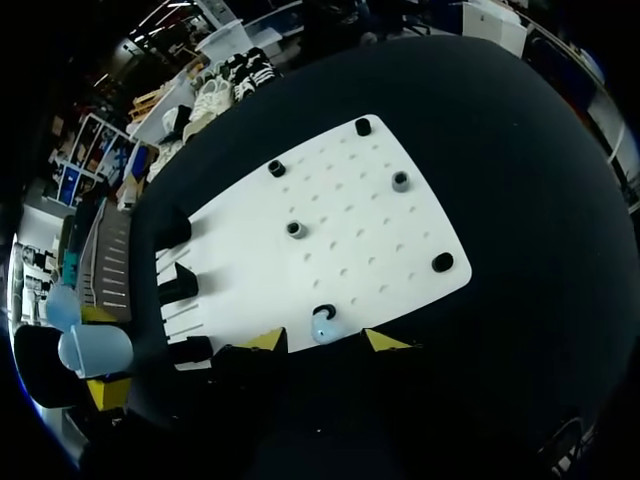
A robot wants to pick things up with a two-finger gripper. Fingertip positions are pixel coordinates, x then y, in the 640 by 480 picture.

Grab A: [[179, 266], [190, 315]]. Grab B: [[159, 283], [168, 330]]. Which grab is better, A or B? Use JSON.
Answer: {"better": "A", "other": "misses"}

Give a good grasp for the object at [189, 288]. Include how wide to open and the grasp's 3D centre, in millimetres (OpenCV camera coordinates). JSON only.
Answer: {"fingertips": [[169, 305], [205, 273]], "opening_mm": 74, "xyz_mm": [-136, 40, 171]}

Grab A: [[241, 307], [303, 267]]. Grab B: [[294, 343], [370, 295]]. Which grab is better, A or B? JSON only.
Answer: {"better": "B", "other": "misses"}

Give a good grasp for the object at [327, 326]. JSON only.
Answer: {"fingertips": [[308, 335], [352, 305]]}

